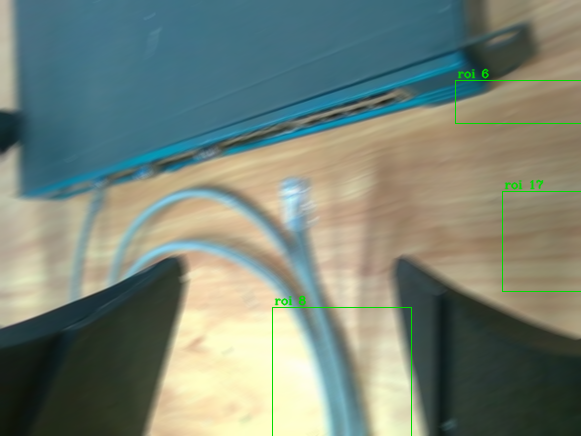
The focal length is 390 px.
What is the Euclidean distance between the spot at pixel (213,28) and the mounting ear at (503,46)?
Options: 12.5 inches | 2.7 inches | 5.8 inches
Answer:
5.8 inches
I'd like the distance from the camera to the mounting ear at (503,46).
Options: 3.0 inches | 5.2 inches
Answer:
5.2 inches
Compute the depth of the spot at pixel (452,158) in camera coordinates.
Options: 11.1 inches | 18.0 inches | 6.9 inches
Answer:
6.9 inches
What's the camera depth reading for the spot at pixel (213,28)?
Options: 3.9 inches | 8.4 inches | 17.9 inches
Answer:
8.4 inches
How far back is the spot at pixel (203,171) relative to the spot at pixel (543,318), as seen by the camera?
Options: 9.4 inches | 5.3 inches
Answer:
5.3 inches
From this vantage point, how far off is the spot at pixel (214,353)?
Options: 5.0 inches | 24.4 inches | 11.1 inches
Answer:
11.1 inches
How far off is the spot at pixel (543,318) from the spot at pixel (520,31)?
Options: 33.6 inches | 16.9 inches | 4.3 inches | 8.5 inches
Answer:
4.3 inches
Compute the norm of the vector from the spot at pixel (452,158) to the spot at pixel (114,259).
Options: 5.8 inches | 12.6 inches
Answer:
12.6 inches
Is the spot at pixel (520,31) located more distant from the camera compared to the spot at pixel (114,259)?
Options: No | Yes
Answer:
No
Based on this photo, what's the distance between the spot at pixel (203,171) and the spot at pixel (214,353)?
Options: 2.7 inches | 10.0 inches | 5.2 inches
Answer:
5.2 inches
